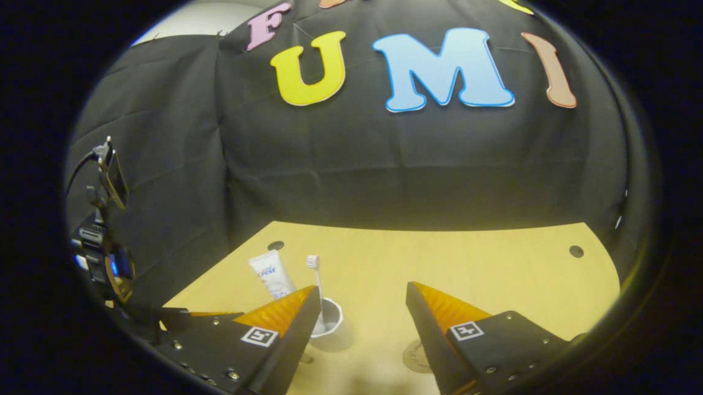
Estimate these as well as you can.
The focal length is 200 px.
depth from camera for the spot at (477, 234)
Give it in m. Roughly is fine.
0.43
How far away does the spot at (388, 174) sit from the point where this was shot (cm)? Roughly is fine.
59
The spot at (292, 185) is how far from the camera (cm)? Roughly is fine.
77
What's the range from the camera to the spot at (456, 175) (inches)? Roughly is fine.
19
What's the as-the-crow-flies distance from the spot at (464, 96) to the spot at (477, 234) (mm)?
397
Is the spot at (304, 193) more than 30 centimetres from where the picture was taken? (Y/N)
Y
